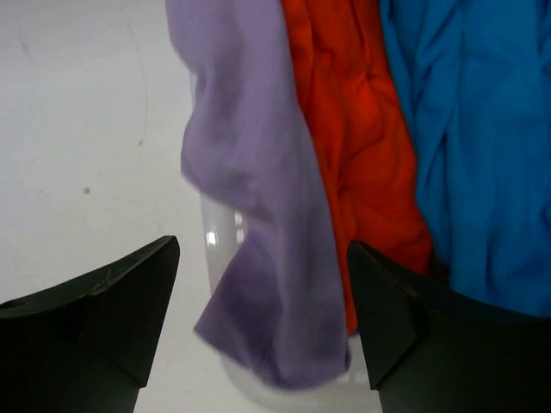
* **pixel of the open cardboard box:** Open cardboard box not found.
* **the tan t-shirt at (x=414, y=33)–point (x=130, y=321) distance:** No tan t-shirt visible.
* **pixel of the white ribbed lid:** Not in the image.
